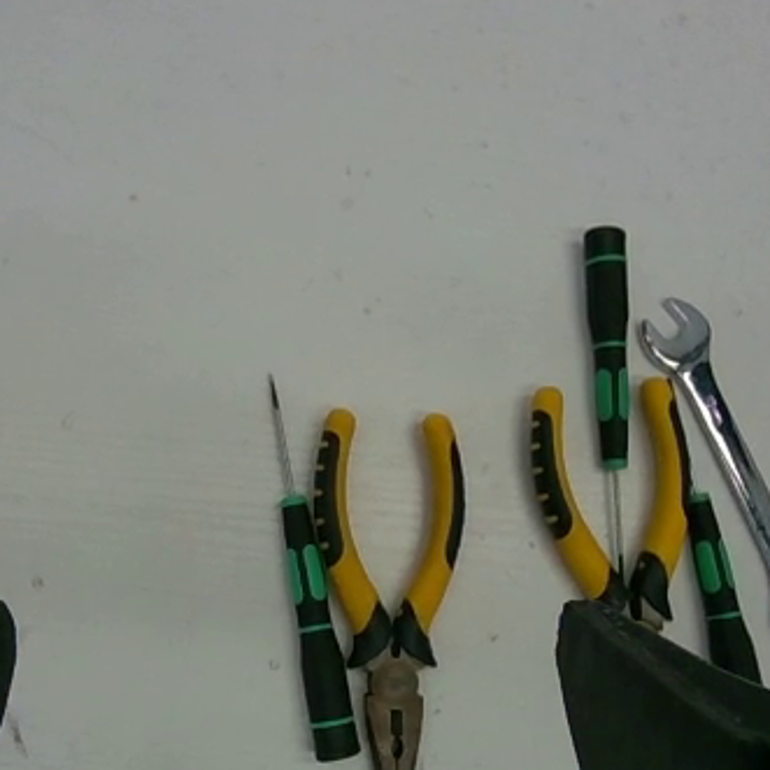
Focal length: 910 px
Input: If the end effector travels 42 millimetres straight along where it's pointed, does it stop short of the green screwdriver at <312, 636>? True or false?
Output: true
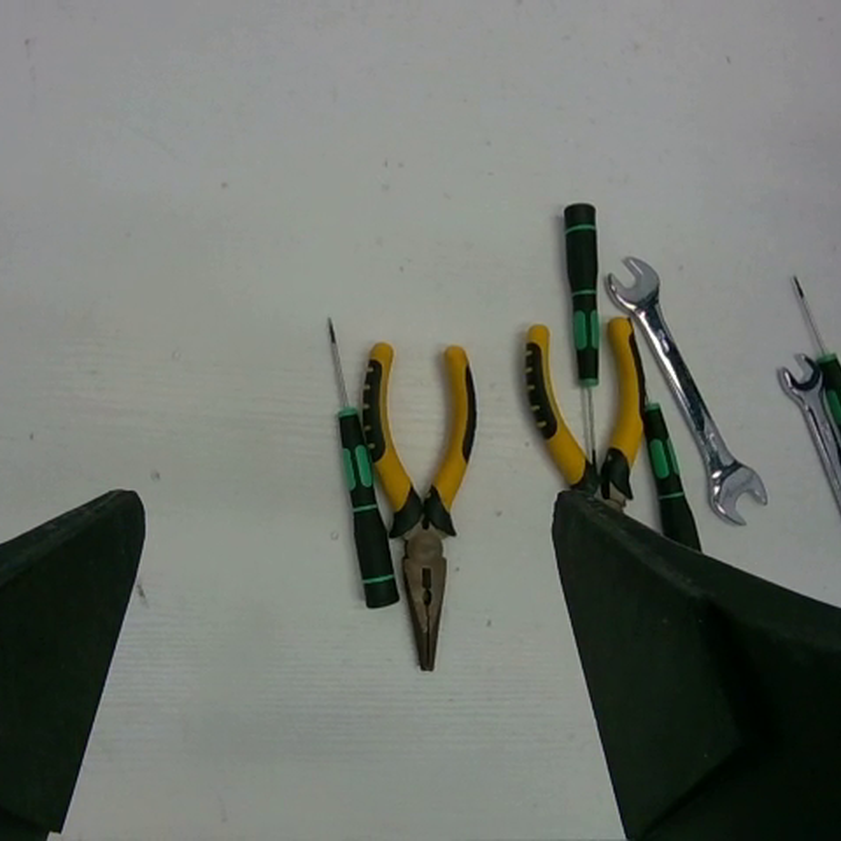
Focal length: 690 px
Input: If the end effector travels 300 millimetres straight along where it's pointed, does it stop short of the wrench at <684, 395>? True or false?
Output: false
